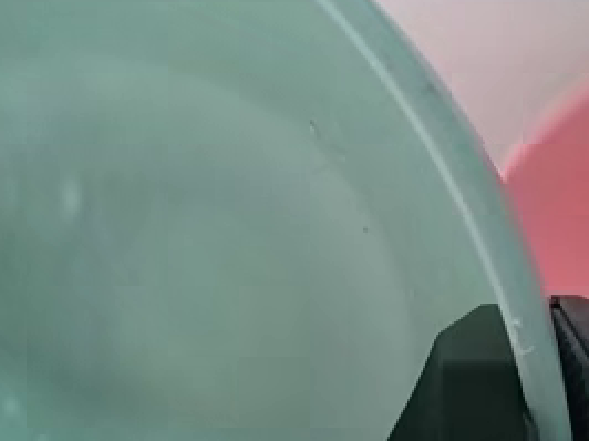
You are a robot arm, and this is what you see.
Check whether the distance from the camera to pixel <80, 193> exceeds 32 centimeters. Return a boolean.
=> False
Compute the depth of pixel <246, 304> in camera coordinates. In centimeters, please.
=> 12.3 centimeters
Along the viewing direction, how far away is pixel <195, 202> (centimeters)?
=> 12.5 centimeters
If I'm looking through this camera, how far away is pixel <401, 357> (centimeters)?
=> 11.0 centimeters
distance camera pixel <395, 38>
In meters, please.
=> 0.072 meters
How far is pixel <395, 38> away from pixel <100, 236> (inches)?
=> 2.8 inches
